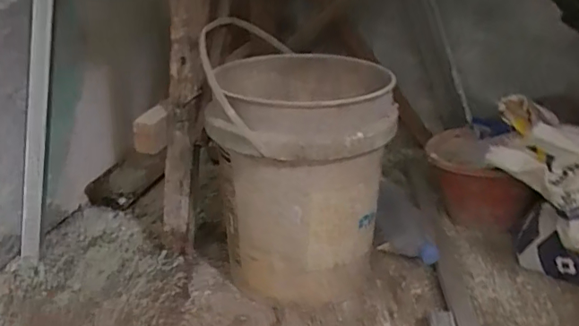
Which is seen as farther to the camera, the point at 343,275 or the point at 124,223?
the point at 124,223

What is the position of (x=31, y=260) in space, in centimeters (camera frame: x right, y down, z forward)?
(-49.2, 18.6, 96.7)

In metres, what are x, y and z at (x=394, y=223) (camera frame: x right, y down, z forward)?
(0.211, 0.121, 1.016)

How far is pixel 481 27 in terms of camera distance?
114.7 centimetres

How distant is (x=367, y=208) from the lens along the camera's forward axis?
79.2 cm

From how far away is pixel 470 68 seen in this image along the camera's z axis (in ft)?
3.874

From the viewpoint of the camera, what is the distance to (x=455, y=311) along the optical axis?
796mm

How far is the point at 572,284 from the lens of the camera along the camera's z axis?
2.822 feet

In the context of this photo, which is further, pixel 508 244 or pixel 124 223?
pixel 124 223

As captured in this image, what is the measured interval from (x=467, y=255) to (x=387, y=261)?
148 millimetres

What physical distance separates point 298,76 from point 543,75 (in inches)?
23.21

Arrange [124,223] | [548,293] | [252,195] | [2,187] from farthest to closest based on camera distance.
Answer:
[124,223] > [2,187] > [548,293] > [252,195]

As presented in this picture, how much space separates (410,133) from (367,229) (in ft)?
2.066

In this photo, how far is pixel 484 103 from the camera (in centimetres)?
119.1

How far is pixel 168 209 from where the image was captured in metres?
0.928

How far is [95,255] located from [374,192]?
1.941 feet

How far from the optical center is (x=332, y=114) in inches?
26.11

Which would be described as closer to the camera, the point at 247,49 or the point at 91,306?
the point at 91,306

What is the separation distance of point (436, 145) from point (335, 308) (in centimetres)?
41.4

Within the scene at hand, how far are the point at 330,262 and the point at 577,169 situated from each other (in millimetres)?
426

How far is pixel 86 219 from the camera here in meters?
1.140

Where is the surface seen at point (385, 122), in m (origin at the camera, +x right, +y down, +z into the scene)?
(0.140, -0.059, 0.737)

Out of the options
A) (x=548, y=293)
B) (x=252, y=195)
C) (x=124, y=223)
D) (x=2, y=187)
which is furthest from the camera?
(x=124, y=223)
